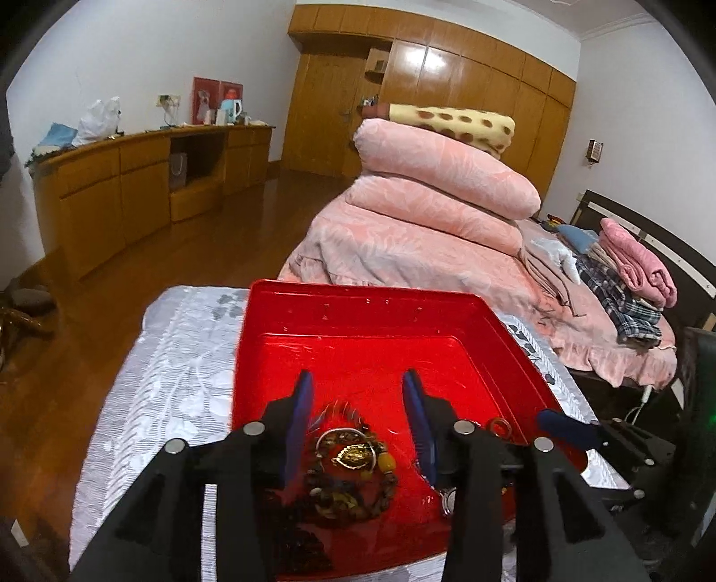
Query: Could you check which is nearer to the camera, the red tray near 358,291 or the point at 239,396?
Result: The point at 239,396.
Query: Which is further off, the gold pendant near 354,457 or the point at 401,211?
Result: The point at 401,211.
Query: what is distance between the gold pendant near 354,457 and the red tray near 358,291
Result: 5.9 in.
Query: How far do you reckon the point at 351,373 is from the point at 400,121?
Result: 32.3 in.
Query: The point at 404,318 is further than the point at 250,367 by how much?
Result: 3.7 in.
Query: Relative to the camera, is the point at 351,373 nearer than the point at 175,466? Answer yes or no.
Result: No.
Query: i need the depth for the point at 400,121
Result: 28.9 in.
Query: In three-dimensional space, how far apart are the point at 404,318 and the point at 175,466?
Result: 10.5 in.
